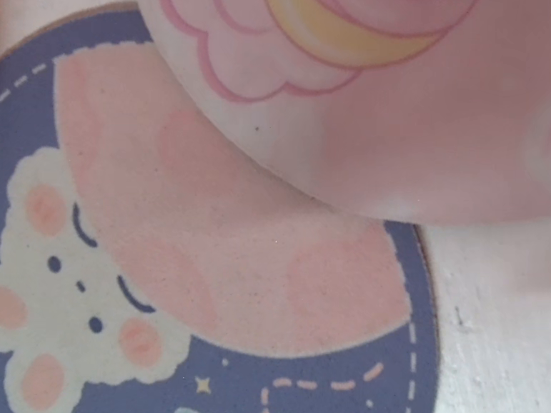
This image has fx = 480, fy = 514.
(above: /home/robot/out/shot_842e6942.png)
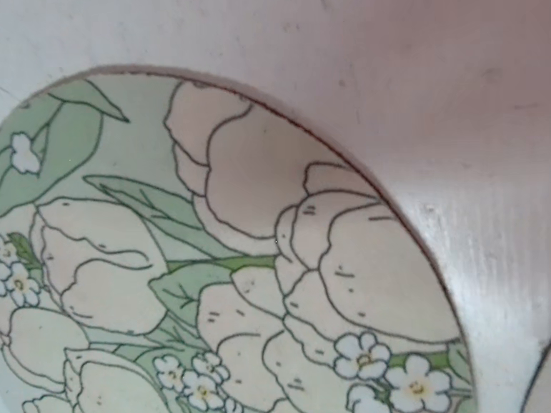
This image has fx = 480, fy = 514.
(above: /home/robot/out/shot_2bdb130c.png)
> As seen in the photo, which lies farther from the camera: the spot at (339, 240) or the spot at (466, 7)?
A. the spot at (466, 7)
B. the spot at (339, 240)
B.
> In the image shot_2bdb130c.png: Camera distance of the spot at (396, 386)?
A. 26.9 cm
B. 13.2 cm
B.
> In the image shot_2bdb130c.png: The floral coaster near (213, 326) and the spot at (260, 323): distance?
1.6 cm
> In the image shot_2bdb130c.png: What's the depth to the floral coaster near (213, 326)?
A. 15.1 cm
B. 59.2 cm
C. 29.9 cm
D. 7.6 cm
A.
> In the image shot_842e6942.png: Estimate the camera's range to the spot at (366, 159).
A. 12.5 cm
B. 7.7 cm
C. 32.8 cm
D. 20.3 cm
A.
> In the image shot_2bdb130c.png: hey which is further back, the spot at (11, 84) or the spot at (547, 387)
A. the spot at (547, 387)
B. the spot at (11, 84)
B.
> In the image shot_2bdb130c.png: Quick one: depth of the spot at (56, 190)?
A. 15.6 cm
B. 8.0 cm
A.
